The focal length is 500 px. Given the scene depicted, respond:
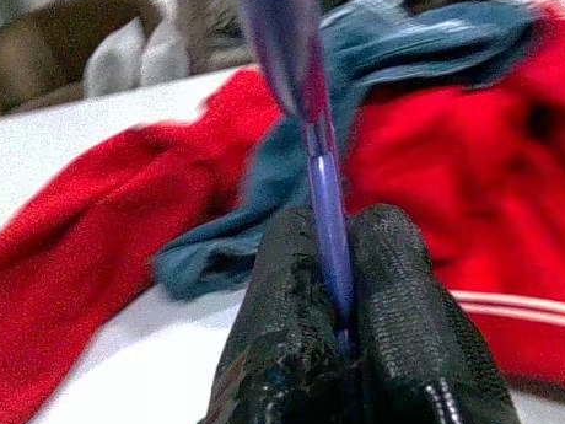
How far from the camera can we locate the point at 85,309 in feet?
0.963

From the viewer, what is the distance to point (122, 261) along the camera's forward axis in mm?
304

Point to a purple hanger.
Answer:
(311, 141)

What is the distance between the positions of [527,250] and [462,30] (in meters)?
0.133

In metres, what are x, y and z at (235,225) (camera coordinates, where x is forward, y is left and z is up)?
(0.301, 0.028, -0.008)

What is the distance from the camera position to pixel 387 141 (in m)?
0.257

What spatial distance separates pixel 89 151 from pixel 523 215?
25.4 cm

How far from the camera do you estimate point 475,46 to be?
0.873 ft

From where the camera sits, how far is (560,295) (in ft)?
0.648

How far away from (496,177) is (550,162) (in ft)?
0.098

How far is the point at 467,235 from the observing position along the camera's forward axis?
24.0cm

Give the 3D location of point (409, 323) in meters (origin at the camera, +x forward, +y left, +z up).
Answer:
(0.060, -0.015, -0.014)

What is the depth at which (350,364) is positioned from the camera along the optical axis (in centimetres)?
6.6

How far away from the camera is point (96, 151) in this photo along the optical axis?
314 mm

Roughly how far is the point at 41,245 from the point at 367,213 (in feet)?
0.853
